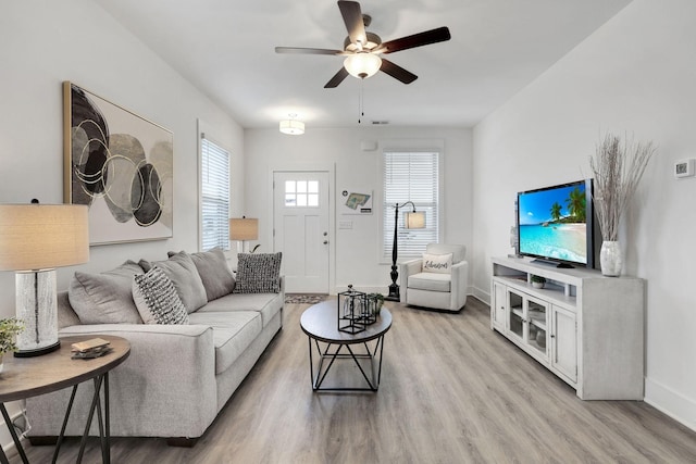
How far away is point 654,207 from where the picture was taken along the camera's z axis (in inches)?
88.5

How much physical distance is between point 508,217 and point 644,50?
89.4 inches

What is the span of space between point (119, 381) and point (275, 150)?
437cm

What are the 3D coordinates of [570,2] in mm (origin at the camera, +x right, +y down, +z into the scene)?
(1528, -1577, 2371)

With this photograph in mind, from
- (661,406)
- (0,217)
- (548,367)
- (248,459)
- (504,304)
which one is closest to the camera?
(0,217)

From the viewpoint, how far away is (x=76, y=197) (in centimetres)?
218

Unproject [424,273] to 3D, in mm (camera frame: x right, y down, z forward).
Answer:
(1085, 585, 4883)

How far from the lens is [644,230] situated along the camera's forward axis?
91.4 inches

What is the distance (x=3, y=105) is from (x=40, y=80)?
296 millimetres

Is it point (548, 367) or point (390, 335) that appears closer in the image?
point (548, 367)

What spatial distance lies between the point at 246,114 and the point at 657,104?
4.37m

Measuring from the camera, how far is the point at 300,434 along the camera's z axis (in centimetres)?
194

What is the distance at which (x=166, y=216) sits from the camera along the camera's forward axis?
10.6 ft

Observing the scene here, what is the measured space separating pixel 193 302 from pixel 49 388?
1.54 m

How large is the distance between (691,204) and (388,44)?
6.74 ft

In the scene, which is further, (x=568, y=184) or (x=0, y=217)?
(x=568, y=184)

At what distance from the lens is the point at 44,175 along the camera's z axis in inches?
78.2

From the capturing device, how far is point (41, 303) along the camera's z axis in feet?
5.03

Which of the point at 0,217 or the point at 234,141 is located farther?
the point at 234,141

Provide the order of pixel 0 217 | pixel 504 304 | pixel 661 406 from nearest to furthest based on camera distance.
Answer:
pixel 0 217 < pixel 661 406 < pixel 504 304

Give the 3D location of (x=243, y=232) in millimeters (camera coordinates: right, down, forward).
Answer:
(-1301, 0, 4277)

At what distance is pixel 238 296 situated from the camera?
132 inches

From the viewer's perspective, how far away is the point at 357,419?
2070 millimetres
